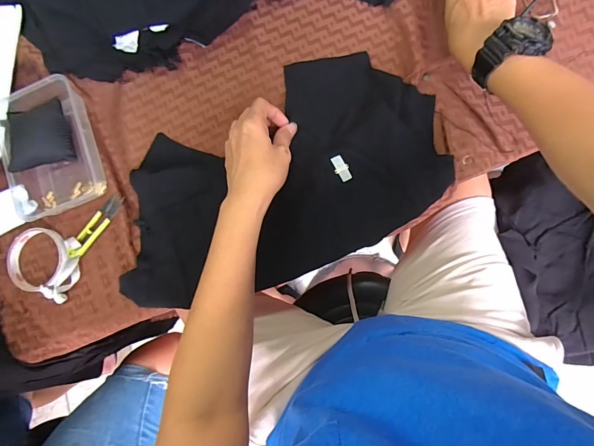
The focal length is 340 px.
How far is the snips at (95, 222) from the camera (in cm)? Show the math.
Edges: (120, 196), (69, 256)
True span ~ 10.7 cm
Span in pixels = sqrt((120 - 69)**2 + (256 - 196)**2) = 79 px
Depth = focal length * true span / span in pixels = 340 * 10.7 / 79 = 46.1 cm
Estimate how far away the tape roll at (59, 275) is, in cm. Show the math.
Edges: (47, 228), (47, 299)
True span ~ 9.5 cm
Span in pixels = 299 - 228 = 71 px
Depth = focal length * true span / span in pixels = 340 * 9.5 / 71 = 45.5 cm
